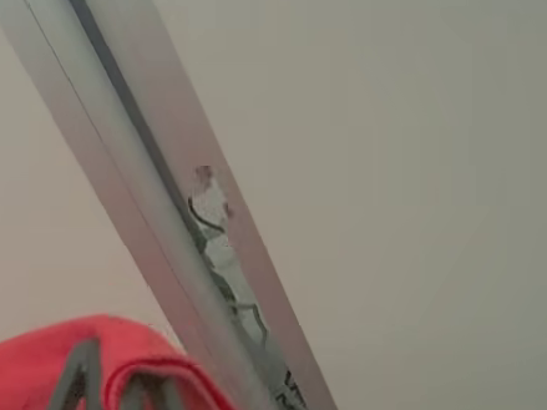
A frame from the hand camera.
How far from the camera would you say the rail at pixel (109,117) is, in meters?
Around 0.338 metres
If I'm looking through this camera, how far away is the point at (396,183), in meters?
Around 0.350 metres
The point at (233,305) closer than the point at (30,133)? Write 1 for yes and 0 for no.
0
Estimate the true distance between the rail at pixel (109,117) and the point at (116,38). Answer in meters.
Around 0.043 metres
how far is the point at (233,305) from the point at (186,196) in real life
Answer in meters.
Around 0.077 metres
